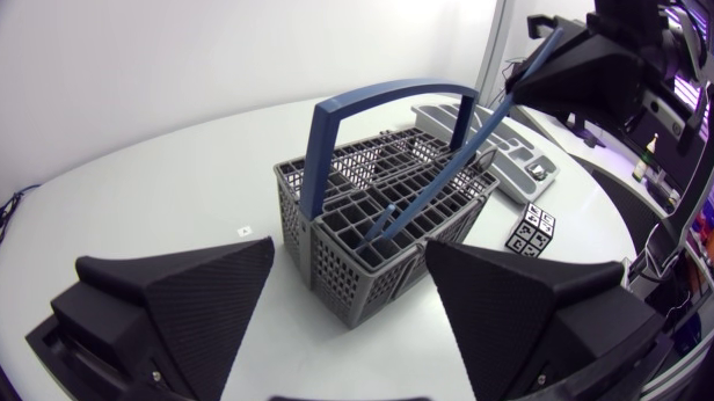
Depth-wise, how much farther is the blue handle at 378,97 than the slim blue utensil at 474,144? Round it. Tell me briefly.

4 centimeters, approximately.

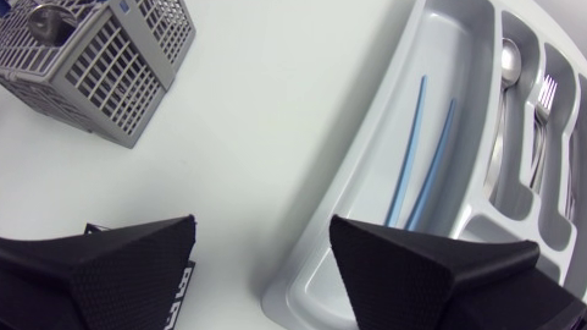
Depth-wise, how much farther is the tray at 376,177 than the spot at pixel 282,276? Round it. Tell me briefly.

5 centimeters, approximately.

